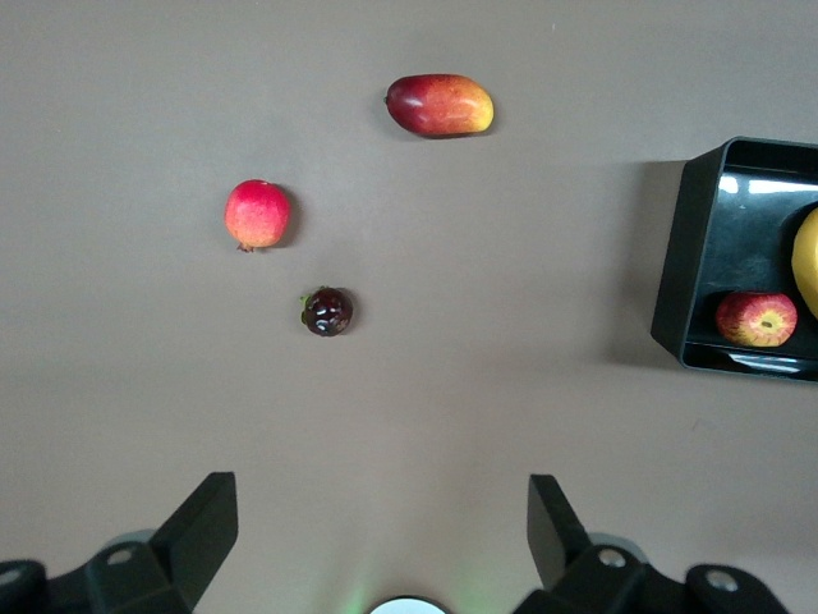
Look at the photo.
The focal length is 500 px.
<question>What distance is the box from the camera at? Use millimeters. Reply in plain English.</question>
<answer>The scene depth at the box is 591 millimeters.</answer>
<question>Find the distance between the larger pinkish-red fruit at x=257, y=210 and the camera. Use millimeters. Reply in plain English.</question>
<answer>The larger pinkish-red fruit at x=257, y=210 has a depth from the camera of 563 millimeters.</answer>
<question>How about the larger pinkish-red fruit at x=257, y=210, does it exceed 38 millimeters across? (Y/N)</question>
<answer>Y.</answer>
<question>What is the distance between the box at x=748, y=192 and the apple at x=750, y=319, measured point to point? Use millimeters. Reply in plain English.</question>
<answer>Measured point to point, the box at x=748, y=192 and the apple at x=750, y=319 are 158 millimeters apart.</answer>
